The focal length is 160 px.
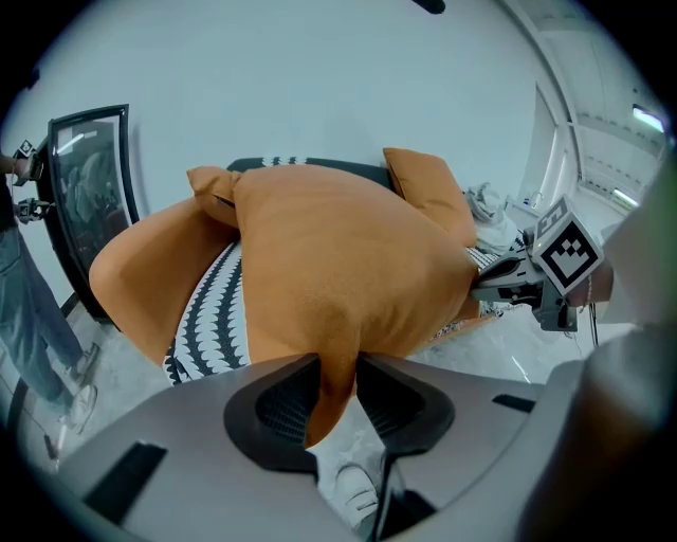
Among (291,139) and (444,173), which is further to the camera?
(444,173)

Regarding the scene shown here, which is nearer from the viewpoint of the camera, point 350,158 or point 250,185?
point 250,185

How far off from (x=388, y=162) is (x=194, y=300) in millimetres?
848

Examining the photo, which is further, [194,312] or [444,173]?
[444,173]

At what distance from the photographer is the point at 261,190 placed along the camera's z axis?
201 millimetres

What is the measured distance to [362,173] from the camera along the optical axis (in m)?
0.66

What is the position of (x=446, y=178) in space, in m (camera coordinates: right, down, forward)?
(0.525, -0.450, 0.621)

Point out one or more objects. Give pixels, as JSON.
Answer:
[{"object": "orange fabric", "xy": [340, 285]}]

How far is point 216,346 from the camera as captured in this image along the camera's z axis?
0.695 ft

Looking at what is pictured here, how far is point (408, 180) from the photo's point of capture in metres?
0.59

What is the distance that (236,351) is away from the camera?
21.4 centimetres

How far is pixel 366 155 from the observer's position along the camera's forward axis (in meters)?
0.66

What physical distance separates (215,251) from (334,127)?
0.69 meters

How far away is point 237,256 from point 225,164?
0.49 metres

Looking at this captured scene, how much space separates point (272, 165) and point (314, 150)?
0.660 ft

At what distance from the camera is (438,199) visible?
0.57 meters

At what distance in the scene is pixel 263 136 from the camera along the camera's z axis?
0.52m

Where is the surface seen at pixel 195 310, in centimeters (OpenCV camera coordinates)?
(-28.3, 7.8, 25.1)
